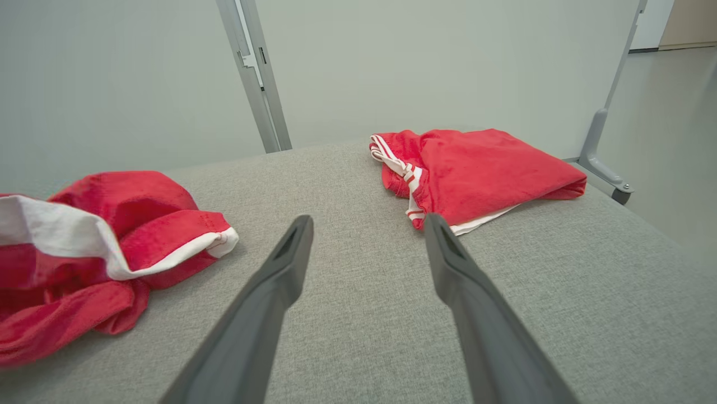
Question: is point column 630, row 235 behind point column 452, row 379 depth-wise
Answer: yes

Question: dist point column 452, row 379 to point column 164, row 43? Report lengths in inches. No need to be exact.
Answer: 31

Question: Looking at this photo, would you say point column 497, row 178 is nearer to the camera than point column 152, row 95?
Answer: yes

Question: Taking depth into account, what's the distance between point column 497, row 178 and point column 512, row 125? Report lengths in inches. No need to be exact.
Answer: 27

Question: What is the distance between the camera and point column 195, row 193? Report lengths in inches. No need to be exact.
Answer: 14

Question: What's the z-distance of point column 512, row 125 from the camera? Report lengths in inches. No need to be exact.
Answer: 33

Question: Tell me how far into the scene point column 164, row 43 sits, measured from the camera. Report lengths in inches. No need to be exact.
Answer: 24

